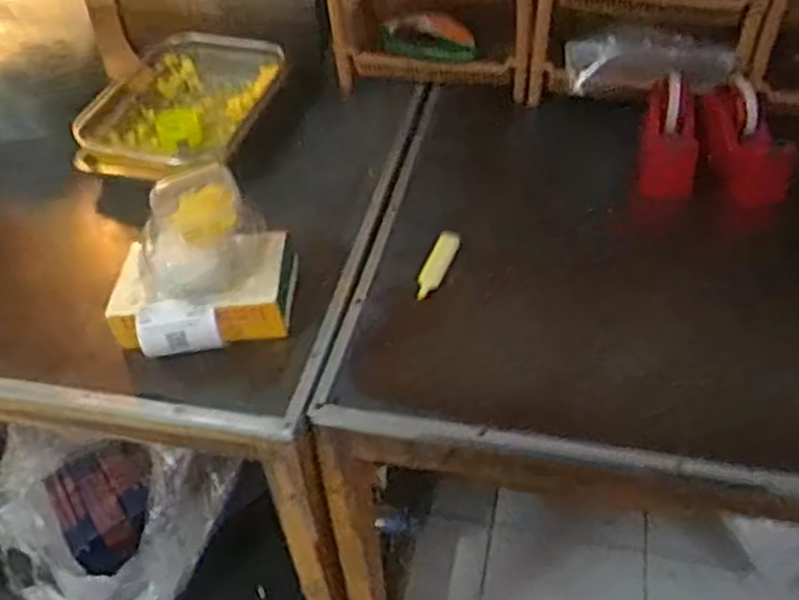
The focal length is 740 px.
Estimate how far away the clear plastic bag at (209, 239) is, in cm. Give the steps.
Edges: (201, 166), (201, 298)
Physical span ≈ 12.8 cm
Span in pixels = 298 - 166 = 132 px
Depth = focal length × physical span / span in pixels = 740 × 12.8 / 132 = 71.8 cm
